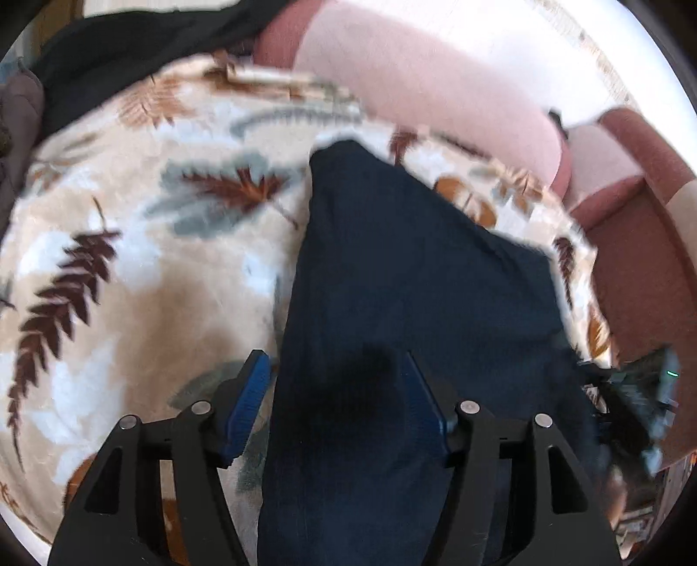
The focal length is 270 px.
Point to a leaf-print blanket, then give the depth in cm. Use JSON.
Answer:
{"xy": [131, 270], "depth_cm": 15.3}

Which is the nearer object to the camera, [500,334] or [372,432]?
[372,432]

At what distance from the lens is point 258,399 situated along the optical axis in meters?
0.095

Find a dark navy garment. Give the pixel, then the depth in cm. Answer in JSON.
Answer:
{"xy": [418, 279], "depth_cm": 18.3}

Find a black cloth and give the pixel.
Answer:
[131, 48]

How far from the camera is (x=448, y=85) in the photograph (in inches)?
14.41

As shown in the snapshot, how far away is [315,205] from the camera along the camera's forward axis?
0.680ft

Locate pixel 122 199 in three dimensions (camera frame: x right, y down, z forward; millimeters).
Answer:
(-195, -79, 176)

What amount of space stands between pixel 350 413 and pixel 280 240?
146mm

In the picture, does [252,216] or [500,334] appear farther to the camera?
[252,216]

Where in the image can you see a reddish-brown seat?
(645,288)

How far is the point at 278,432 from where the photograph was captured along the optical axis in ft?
0.414

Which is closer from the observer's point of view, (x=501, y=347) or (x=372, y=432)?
(x=372, y=432)

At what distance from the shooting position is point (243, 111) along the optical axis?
0.973ft

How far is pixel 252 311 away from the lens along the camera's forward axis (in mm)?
181

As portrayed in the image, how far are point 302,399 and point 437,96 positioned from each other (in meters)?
0.524

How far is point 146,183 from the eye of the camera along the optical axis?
0.193 meters

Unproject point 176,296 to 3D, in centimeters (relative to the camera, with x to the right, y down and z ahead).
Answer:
(-10.9, 0.7, 15.9)

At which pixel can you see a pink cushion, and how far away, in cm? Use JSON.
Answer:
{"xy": [418, 74], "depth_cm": 36.0}

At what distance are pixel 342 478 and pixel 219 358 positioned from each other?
4.13 inches

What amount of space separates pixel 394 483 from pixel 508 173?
57.2 cm

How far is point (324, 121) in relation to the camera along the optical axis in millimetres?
342
